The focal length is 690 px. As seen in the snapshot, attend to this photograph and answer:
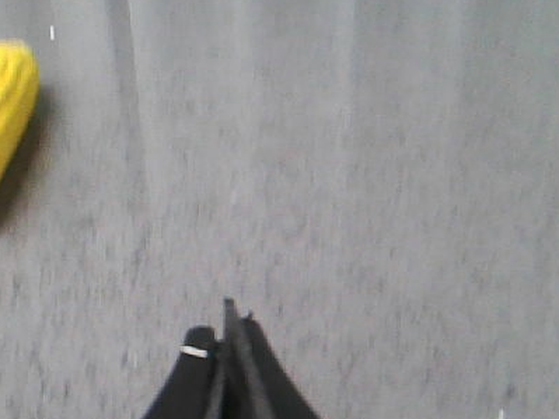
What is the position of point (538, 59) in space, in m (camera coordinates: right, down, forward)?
(0.168, -0.098, 0.469)

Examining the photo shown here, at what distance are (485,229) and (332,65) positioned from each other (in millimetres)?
207

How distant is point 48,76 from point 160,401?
0.407m

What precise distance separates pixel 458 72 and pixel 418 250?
0.688 ft

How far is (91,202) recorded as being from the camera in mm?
310

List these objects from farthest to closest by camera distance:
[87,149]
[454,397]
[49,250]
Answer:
1. [87,149]
2. [49,250]
3. [454,397]

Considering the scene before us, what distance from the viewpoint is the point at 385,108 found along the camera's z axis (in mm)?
401

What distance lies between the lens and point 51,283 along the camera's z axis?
0.257 metres

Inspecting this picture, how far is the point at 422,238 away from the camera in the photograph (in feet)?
0.939

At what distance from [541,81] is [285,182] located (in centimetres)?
19.9

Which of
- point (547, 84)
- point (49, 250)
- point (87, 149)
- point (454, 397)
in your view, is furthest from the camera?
point (547, 84)

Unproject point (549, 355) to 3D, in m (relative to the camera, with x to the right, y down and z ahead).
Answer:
(0.085, 0.046, 0.230)

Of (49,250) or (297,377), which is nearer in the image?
(297,377)

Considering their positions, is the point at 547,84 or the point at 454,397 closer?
the point at 454,397

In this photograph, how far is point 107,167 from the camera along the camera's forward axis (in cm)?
34.0

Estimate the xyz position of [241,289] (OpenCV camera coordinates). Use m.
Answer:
(-0.014, 0.030, 0.256)

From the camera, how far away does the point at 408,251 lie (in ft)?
0.913

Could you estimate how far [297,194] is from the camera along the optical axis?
1.040ft

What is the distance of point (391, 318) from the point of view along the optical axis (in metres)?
0.243

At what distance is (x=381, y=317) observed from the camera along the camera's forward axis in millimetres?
244

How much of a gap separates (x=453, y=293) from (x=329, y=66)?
24.3 cm

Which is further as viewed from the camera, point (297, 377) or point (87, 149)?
point (87, 149)

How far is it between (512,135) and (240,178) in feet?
0.477
